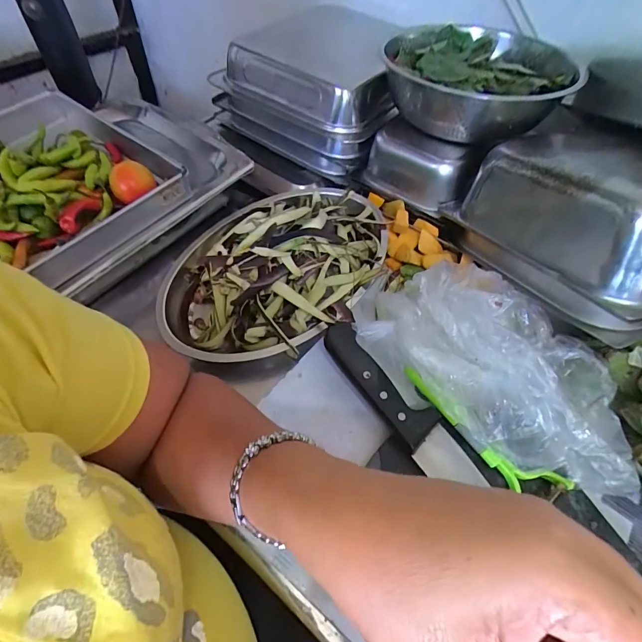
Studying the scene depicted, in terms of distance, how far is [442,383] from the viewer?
12.50 inches

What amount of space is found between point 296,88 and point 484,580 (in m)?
0.64

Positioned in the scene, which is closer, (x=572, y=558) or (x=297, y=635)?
(x=572, y=558)

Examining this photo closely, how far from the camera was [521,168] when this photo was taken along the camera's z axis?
39.6cm

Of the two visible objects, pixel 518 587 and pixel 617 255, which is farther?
pixel 617 255

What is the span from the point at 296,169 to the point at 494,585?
0.58m

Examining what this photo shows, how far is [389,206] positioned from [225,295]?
10.40 inches

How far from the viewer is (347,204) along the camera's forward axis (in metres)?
0.50

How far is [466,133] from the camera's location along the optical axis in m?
0.47

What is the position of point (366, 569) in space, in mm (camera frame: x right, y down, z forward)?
(15, 83, 127)

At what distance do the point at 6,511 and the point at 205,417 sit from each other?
11.9 cm

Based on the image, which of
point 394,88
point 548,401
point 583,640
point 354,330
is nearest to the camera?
point 583,640

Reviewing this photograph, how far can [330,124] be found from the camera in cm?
52.2

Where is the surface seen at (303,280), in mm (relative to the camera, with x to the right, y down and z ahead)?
(-18, -43, 406)

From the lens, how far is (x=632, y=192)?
32.7cm

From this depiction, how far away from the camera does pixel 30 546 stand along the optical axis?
0.13 metres

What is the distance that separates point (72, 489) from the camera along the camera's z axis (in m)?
0.15

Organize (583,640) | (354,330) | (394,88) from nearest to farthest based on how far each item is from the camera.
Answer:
(583,640) → (354,330) → (394,88)

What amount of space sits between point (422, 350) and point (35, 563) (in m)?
0.28

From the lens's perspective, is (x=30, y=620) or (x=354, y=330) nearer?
(x=30, y=620)

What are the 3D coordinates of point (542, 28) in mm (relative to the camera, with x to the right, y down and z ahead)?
(330, -435, 565)

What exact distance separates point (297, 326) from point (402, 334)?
0.12 m

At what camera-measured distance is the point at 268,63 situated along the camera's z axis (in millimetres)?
558
